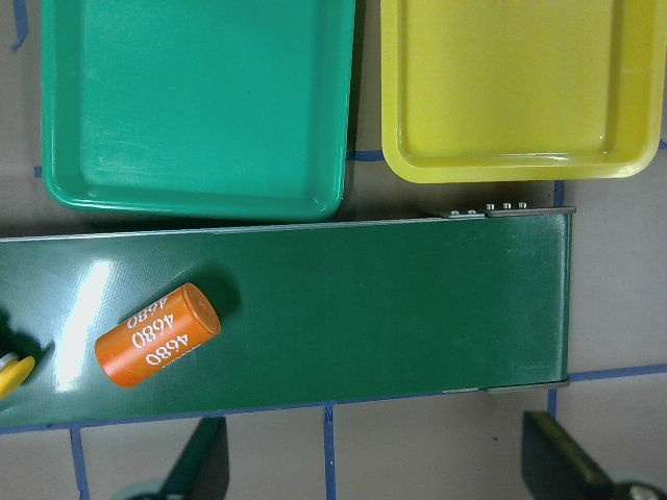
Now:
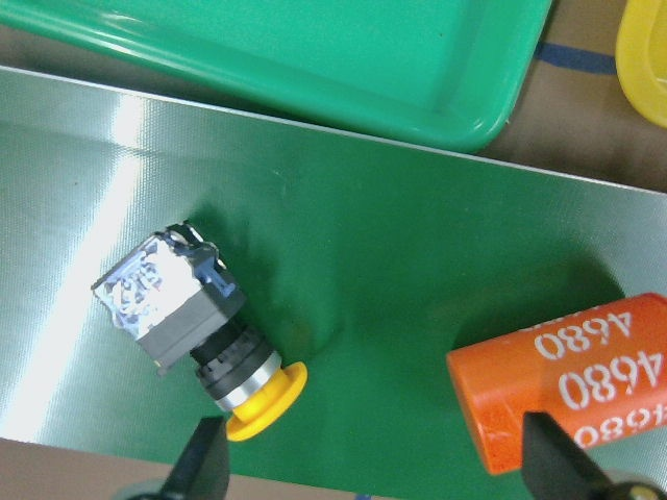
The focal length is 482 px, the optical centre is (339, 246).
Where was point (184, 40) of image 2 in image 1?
[169, 192]
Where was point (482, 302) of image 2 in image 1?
[341, 290]
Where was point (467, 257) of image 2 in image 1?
[328, 270]
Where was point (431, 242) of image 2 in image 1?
[310, 267]
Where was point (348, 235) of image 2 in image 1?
[270, 273]
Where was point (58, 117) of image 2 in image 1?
[124, 249]
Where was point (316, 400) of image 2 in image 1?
[274, 358]
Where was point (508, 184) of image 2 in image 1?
[338, 233]
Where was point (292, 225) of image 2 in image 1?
[242, 274]
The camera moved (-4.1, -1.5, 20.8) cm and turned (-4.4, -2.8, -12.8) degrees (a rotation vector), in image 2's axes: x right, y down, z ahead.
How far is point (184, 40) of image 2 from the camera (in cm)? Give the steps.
Same point in image 1: (169, 192)
Lens distortion: small
With the camera's turn undone = (169, 192) rotated by (4.4, 2.8, 12.8) degrees = (213, 122)
Shift in y = 122 - 40 = 82 px
Pixels from centre = 122 - 246 = -124 px
Depth = (focal length * move down - pixels from centre * move ahead) / shift = (482 * (-1.5) - (-124) * 20.8) / 82 = (-723 - (-2579.2)) / 82 = 1856.2 / 82 = 22.6 cm
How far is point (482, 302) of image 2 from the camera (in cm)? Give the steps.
Same point in image 1: (341, 290)
Lens distortion: small
With the camera's turn undone = (341, 290) rotated by (4.4, 2.8, 12.8) degrees = (359, 255)
Shift in x = 359 - 482 = -123 px
Pixels from centre = 359 - 339 = 20 px
Depth = (focal length * move right - pixels from centre * move ahead) / shift = (482 * (-4.1) - 20 * 20.8) / (-123) = (-1976.2 - 416) / (-123) = -2392.2 / (-123) = 19.4 cm
